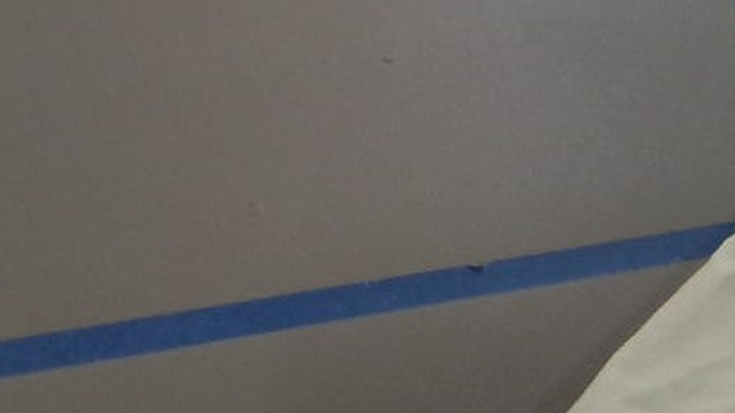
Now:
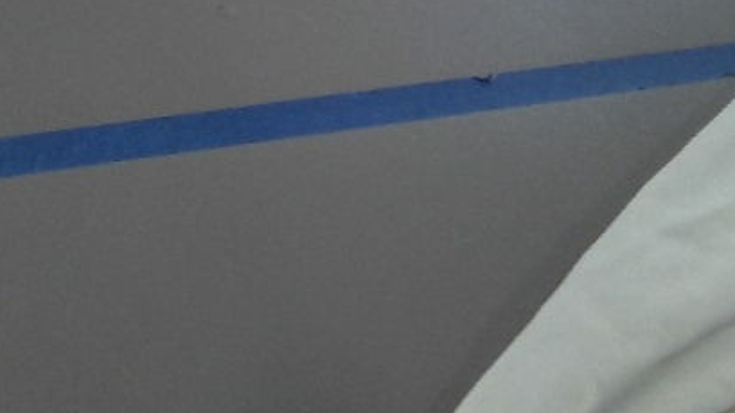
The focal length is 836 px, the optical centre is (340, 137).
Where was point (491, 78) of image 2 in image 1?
[483, 266]
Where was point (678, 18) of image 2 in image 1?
[643, 207]
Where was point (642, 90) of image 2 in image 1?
[612, 275]
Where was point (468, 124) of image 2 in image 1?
[463, 310]
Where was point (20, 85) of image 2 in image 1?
[81, 281]
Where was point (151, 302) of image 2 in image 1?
out of view
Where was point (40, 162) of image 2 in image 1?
[99, 352]
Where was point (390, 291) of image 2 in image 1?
out of view
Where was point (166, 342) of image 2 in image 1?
out of view
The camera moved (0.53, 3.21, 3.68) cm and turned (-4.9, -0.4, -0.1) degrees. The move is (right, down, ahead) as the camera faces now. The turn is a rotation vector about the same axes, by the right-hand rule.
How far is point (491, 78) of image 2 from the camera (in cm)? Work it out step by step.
In image 1: (483, 266)
Lens distortion: small
Without the rotation = (483, 266) rotated by (4.9, 0.4, 0.1) degrees = (487, 194)
Shift in y = 194 - 78 = 116 px
Pixels from centre = 194 - 137 = 57 px
Depth = (focal length * move down - pixels from centre * move ahead) / shift = (836 * 3.21 - 57 * 3.68) / 116 = (2683.56 - 209.76) / 116 = 2473.8 / 116 = 21.3 cm
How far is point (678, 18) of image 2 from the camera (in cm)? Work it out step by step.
In image 1: (643, 207)
Lens distortion: small
Without the rotation = (643, 207) rotated by (4.9, 0.4, 0.1) degrees = (648, 136)
Shift in y = 136 - 18 = 118 px
Pixels from centre = 136 - 137 = -1 px
Depth = (focal length * move down - pixels from centre * move ahead) / shift = (836 * 3.21 - (-1) * 3.68) / 118 = (2683.56 - (-3.68)) / 118 = 2687.24 / 118 = 22.8 cm
